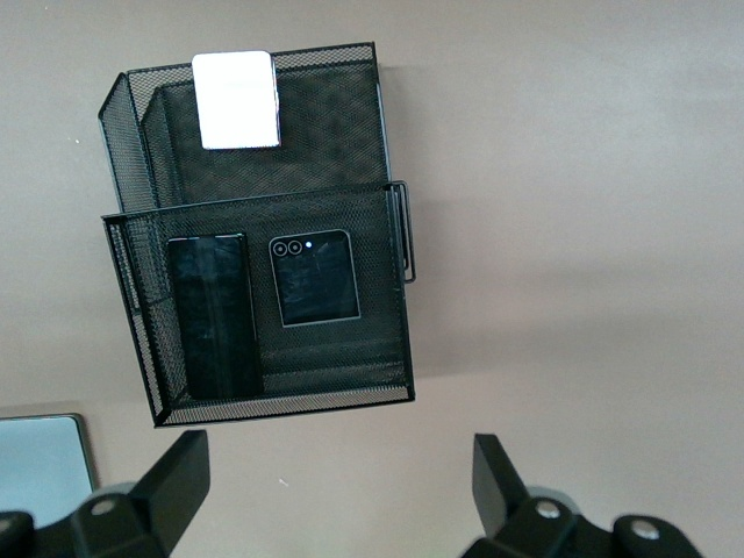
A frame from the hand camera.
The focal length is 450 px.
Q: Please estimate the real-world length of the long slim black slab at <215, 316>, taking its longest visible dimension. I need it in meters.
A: 0.16
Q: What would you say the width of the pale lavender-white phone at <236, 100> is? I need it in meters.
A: 0.08
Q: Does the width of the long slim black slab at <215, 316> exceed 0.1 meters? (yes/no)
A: No.
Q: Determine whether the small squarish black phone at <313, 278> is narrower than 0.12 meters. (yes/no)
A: Yes.
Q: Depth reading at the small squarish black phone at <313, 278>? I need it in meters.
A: 0.40
